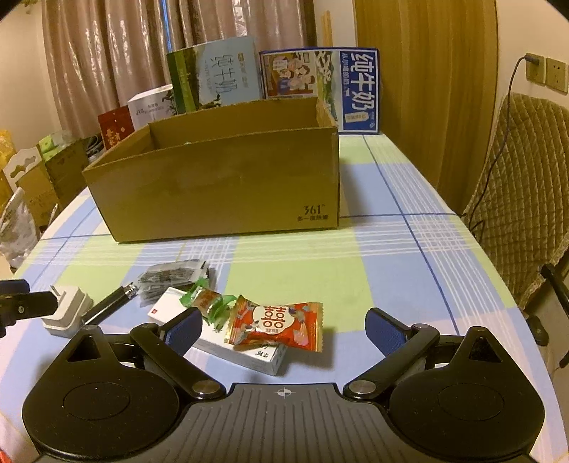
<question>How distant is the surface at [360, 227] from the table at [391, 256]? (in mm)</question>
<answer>65 millimetres</answer>
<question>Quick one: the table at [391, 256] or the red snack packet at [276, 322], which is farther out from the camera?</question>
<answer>the table</answer>
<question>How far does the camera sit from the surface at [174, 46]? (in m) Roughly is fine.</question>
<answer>1.08 metres</answer>
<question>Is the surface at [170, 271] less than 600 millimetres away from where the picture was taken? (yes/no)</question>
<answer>yes</answer>
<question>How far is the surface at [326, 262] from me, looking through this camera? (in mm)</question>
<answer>291 millimetres</answer>
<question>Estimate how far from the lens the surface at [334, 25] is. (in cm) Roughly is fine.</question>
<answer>70 centimetres</answer>
